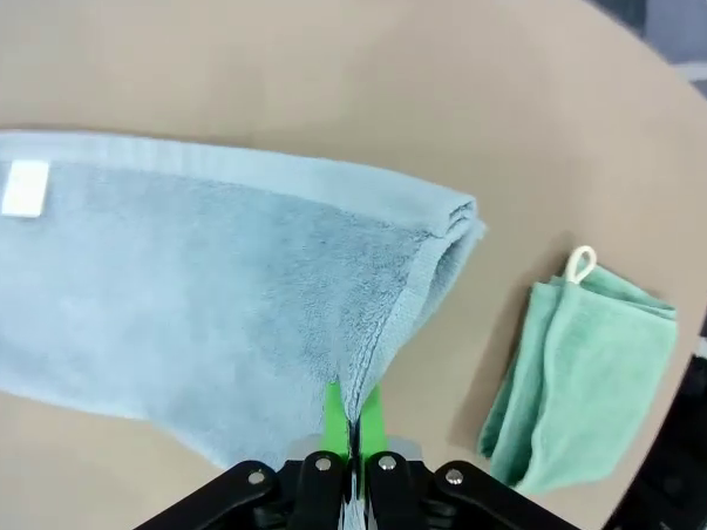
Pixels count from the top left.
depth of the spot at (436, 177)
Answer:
The z-distance from the camera to the spot at (436, 177) is 25.6 cm.
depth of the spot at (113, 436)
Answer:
The z-distance from the camera to the spot at (113, 436) is 25.9 cm.
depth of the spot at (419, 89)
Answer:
The z-distance from the camera to the spot at (419, 89) is 24.1 cm.
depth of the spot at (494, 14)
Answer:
The z-distance from the camera to the spot at (494, 14) is 23.6 cm.
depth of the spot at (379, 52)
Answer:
The z-distance from the camera to the spot at (379, 52) is 23.1 cm.
